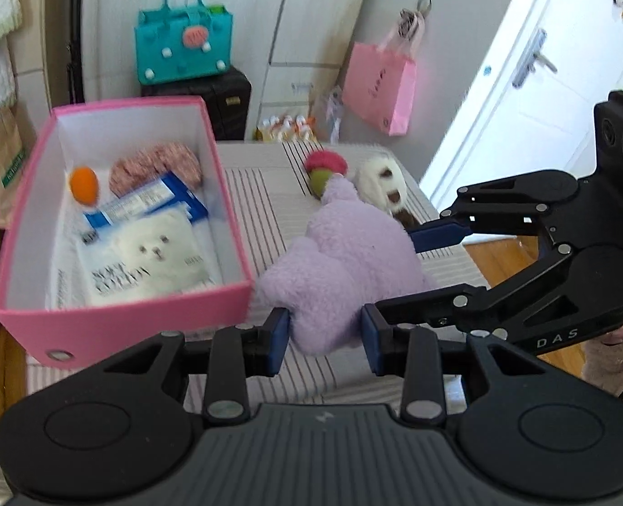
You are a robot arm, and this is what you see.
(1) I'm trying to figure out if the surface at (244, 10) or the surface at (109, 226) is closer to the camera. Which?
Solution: the surface at (109, 226)
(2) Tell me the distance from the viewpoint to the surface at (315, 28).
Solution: approximately 43.2 inches
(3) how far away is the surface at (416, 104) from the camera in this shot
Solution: approximately 39.1 inches
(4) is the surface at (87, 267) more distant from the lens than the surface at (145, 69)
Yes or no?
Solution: no
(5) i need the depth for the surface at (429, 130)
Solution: approximately 38.6 inches
